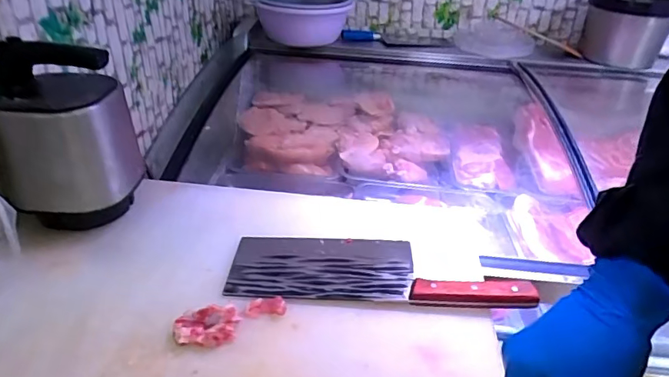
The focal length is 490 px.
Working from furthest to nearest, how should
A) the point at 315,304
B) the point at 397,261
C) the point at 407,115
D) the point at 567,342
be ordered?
the point at 407,115, the point at 397,261, the point at 315,304, the point at 567,342

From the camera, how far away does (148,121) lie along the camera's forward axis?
101.6 cm

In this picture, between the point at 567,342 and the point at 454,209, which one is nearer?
the point at 567,342

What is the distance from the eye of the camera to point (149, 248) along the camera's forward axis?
59.7 cm

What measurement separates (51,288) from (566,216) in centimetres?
97.3

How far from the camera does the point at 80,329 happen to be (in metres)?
0.48

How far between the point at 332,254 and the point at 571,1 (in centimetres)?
128.7

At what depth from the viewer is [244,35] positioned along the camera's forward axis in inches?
50.93

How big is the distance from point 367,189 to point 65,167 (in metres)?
0.72

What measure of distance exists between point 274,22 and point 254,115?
0.25m

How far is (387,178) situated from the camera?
1186mm

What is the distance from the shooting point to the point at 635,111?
4.233ft

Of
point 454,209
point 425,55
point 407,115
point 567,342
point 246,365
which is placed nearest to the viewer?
point 567,342

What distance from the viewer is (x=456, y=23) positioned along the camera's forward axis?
1483 mm

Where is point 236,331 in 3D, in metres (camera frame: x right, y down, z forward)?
(-0.095, 0.139, 0.473)

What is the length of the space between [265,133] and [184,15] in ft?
1.11

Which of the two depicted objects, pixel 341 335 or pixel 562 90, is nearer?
pixel 341 335

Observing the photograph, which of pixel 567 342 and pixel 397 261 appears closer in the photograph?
pixel 567 342

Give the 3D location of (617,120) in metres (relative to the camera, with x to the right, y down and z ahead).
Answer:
(0.761, -0.183, 1.305)

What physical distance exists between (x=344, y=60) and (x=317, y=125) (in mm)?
194

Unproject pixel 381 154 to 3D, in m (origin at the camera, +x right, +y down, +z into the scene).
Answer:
(0.119, -0.088, 1.243)

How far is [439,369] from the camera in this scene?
0.46 m

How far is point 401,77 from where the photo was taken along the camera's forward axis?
137.9 cm
